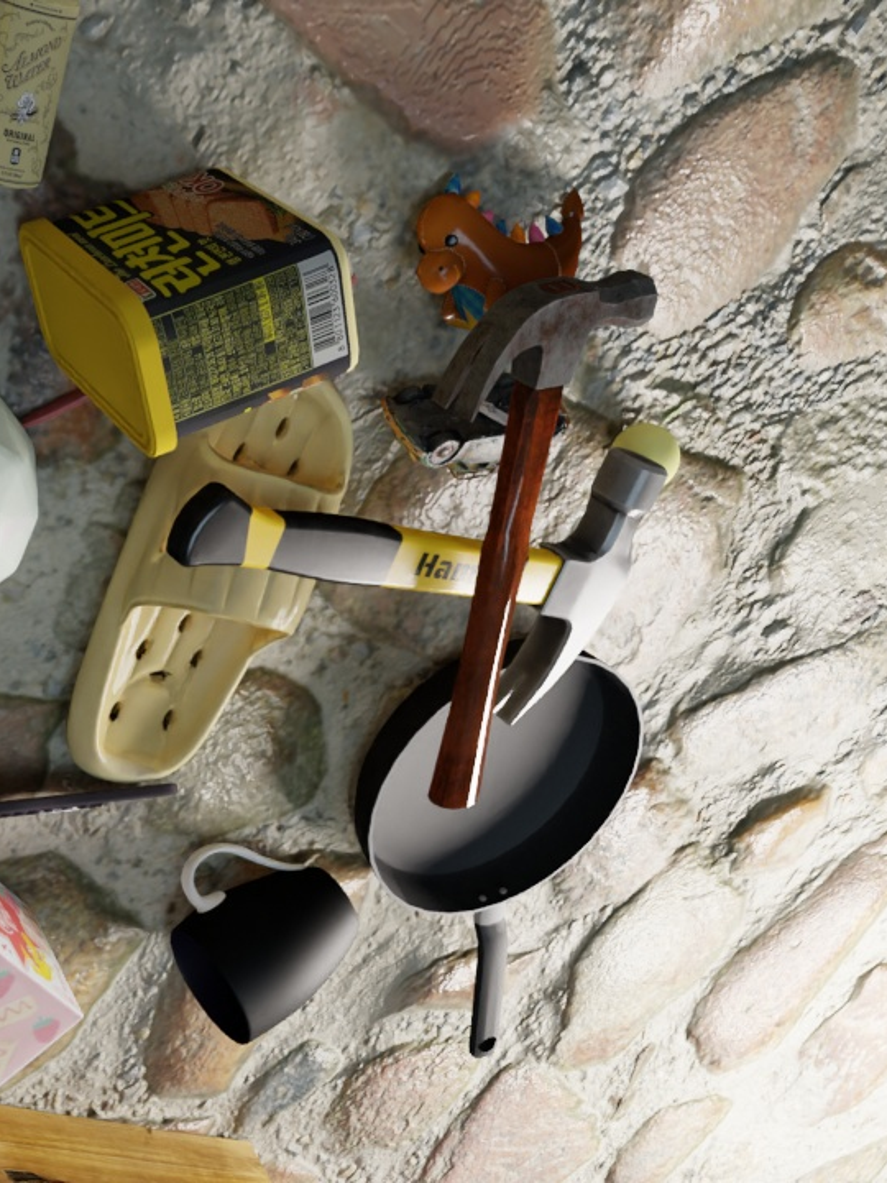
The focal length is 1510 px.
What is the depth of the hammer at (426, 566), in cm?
78.6
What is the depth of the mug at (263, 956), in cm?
93.8
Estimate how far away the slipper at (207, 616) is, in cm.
79.0
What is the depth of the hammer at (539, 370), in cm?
77.7
